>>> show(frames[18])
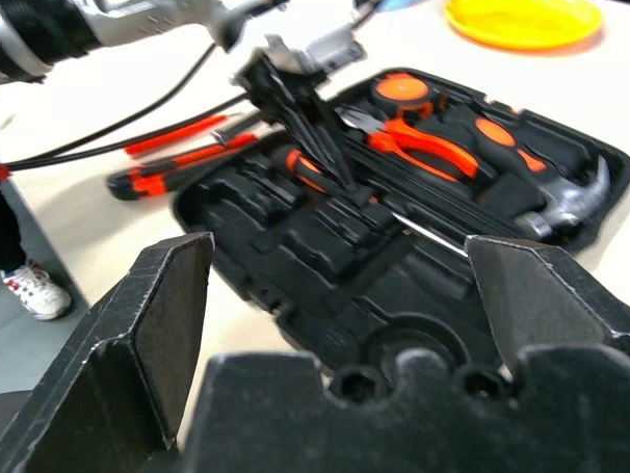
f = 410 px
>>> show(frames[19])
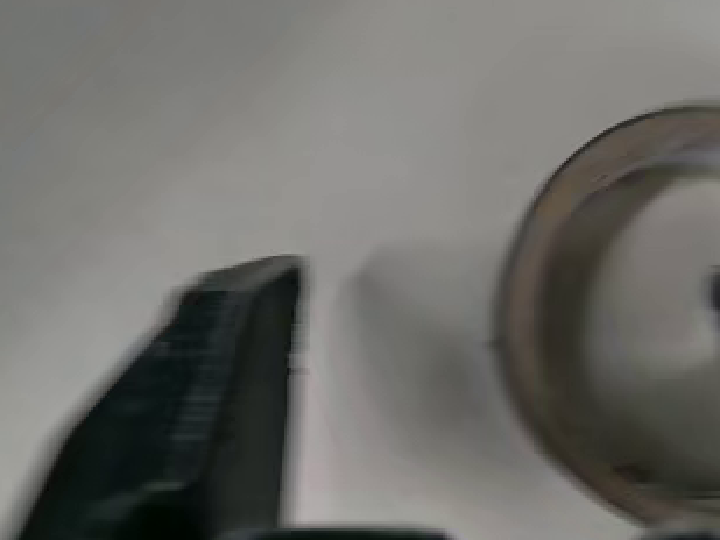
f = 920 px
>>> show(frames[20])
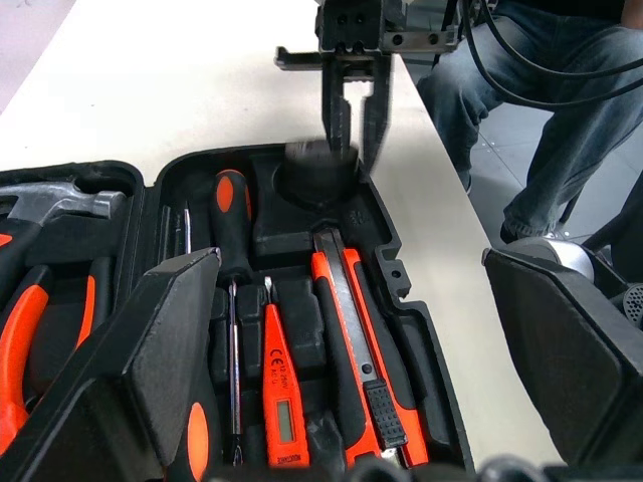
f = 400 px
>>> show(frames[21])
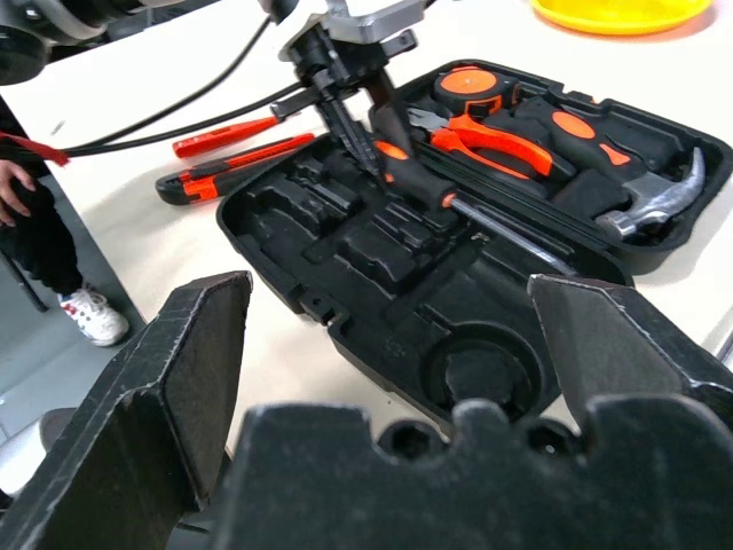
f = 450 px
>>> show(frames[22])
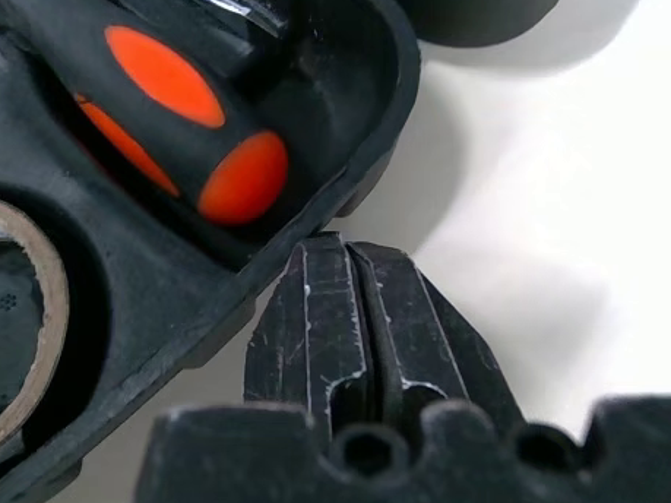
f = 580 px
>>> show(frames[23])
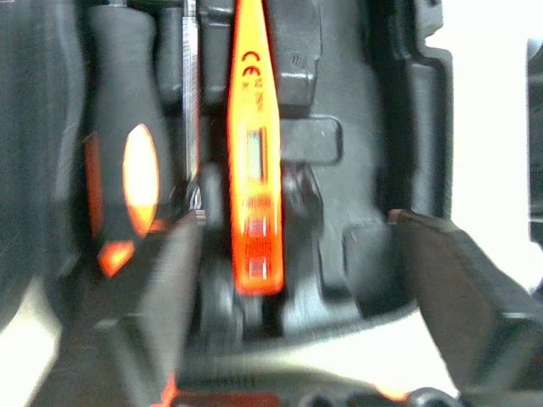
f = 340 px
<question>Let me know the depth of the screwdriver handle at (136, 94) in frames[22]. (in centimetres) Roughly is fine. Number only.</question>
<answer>12</answer>
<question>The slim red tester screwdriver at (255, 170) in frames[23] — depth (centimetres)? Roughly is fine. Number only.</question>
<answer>11</answer>
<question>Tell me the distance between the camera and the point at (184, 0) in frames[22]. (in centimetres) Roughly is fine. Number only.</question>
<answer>15</answer>
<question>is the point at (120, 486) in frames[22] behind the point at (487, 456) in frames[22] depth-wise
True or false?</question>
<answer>True.</answer>
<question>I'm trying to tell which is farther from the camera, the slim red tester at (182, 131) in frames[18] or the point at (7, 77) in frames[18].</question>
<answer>slim red tester at (182, 131) in frames[18]</answer>
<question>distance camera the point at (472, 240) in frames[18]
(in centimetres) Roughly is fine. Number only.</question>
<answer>10</answer>
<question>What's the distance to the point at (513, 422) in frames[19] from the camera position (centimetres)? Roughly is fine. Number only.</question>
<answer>12</answer>
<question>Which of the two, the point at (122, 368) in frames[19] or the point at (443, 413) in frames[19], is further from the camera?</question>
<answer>point at (443, 413) in frames[19]</answer>
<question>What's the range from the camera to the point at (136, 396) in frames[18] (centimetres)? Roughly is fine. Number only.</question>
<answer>6</answer>
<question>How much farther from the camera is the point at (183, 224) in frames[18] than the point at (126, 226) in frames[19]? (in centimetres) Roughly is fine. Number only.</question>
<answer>16</answer>
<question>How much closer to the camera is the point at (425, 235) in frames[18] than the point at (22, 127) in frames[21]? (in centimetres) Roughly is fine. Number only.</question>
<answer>20</answer>
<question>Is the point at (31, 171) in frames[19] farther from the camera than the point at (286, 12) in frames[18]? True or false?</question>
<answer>False.</answer>
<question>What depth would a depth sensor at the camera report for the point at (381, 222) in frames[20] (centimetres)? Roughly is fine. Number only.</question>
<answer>25</answer>
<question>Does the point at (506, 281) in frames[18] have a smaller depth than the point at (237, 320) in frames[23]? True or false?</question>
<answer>True.</answer>
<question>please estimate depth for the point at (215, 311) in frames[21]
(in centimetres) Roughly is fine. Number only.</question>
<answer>8</answer>
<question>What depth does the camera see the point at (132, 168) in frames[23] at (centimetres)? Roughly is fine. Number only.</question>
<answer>10</answer>
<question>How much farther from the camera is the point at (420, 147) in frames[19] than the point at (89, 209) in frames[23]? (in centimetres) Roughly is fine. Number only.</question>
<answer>2</answer>
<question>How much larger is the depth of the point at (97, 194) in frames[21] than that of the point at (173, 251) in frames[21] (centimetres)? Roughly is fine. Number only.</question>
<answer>5</answer>
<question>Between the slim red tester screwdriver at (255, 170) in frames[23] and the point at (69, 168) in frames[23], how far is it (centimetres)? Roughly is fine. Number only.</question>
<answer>6</answer>
